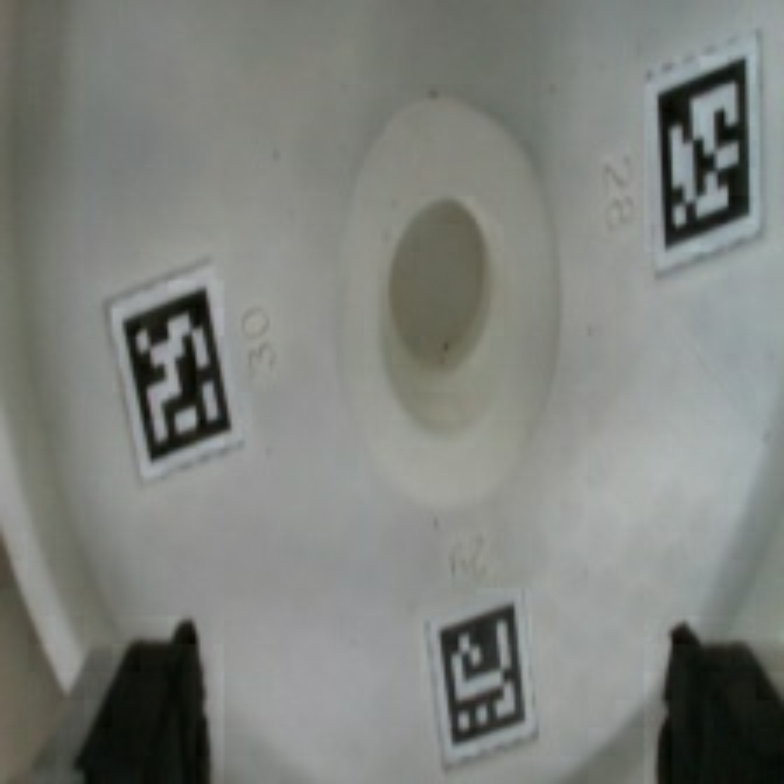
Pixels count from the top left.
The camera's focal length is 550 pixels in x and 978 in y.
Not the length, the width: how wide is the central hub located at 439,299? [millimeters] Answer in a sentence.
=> The breadth of the central hub located at 439,299 is about 22 millimeters.
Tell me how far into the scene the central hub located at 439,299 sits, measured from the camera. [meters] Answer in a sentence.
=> The central hub located at 439,299 lies at roughly 0.130 meters from the camera.
